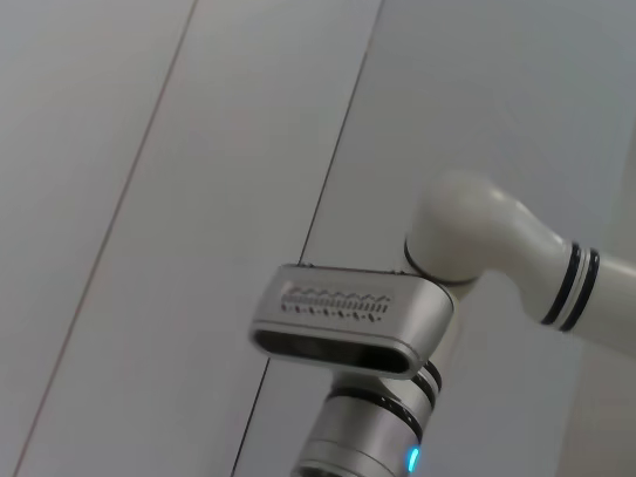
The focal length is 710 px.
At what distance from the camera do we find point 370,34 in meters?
1.035

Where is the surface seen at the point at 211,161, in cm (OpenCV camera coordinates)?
(-11.1, -8.0, 74.3)

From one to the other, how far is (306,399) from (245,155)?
1.104ft

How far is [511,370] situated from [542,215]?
8.00 inches

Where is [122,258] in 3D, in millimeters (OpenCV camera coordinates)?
(-176, 18, 649)

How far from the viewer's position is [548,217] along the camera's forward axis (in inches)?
35.80

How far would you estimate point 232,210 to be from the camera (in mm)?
797

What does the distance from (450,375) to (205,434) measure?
1.003ft

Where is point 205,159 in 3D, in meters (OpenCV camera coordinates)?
(-0.115, -0.081, 0.734)

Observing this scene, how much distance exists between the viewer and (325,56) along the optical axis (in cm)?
92.2

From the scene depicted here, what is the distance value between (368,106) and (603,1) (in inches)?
13.63

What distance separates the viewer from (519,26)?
3.251 feet

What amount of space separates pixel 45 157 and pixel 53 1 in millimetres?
113

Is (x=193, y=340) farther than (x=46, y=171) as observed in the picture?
Yes

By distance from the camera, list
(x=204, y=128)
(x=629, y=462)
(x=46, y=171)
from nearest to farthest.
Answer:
(x=46, y=171)
(x=204, y=128)
(x=629, y=462)

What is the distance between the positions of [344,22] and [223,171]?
0.319 m

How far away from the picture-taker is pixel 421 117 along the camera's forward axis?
986 millimetres

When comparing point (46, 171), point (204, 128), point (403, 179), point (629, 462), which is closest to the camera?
point (46, 171)

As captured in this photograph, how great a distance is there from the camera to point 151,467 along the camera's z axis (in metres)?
0.763

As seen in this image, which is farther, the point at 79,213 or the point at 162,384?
the point at 162,384

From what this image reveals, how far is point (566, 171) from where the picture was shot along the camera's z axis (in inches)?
36.20

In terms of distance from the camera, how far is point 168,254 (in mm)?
710
